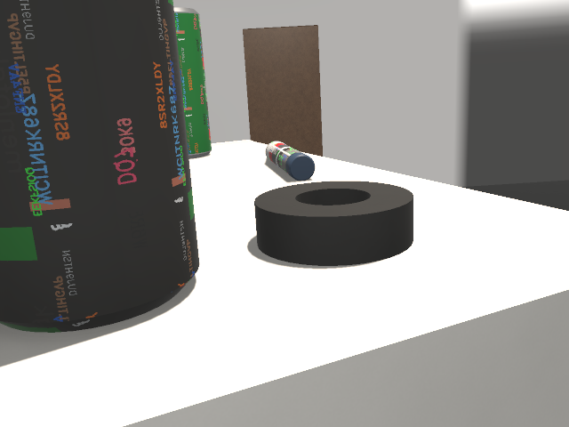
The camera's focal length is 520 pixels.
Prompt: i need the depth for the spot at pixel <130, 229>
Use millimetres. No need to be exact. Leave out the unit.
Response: 150

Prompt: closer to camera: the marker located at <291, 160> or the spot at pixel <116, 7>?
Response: spot at pixel <116, 7>

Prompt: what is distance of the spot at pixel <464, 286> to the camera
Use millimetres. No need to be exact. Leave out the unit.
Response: 170

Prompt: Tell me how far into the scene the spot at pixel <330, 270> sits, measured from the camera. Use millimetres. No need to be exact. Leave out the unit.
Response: 191

